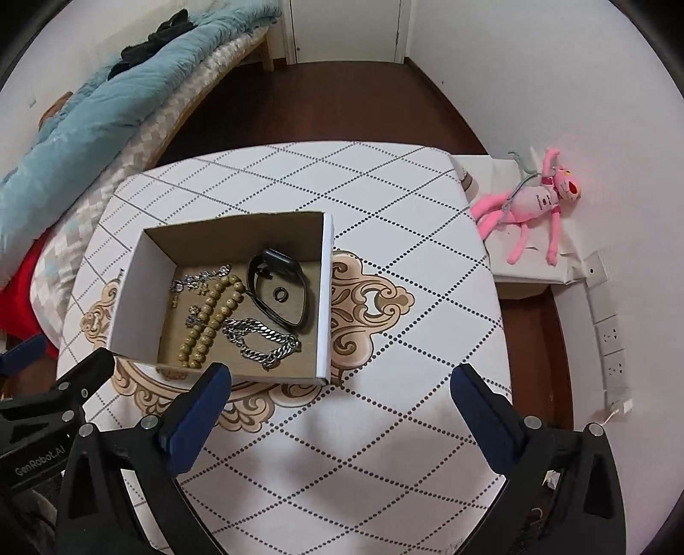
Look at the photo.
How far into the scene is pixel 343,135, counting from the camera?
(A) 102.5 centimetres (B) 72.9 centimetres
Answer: (A) 102.5 centimetres
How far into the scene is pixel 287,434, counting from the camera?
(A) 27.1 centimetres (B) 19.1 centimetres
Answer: (B) 19.1 centimetres
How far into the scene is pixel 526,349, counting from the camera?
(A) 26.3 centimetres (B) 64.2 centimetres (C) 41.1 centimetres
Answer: (B) 64.2 centimetres
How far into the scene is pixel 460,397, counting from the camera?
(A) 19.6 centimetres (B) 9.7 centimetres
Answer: (B) 9.7 centimetres
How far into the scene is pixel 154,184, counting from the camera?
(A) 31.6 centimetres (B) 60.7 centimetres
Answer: (A) 31.6 centimetres
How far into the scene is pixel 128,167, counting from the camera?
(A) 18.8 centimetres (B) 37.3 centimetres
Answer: (B) 37.3 centimetres
